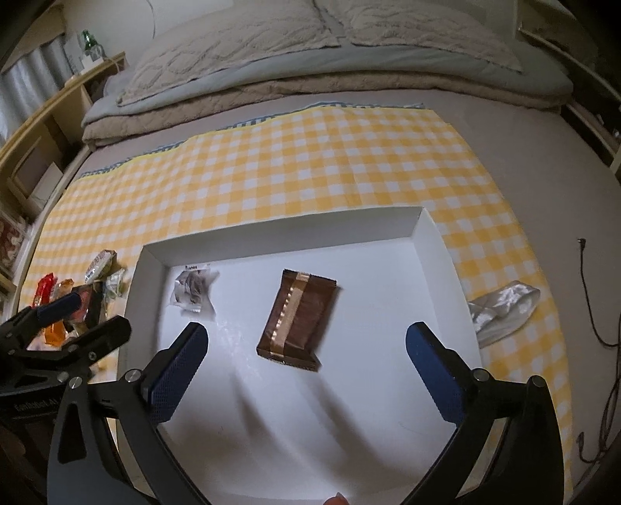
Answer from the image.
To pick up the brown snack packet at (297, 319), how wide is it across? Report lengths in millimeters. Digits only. 53
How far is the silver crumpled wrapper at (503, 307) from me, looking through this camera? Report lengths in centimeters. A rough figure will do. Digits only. 18
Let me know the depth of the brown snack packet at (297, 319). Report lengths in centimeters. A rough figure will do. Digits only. 21
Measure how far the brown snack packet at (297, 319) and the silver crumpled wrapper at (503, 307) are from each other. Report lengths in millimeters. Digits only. 213
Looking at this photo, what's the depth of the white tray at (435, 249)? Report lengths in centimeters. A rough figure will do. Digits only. 21
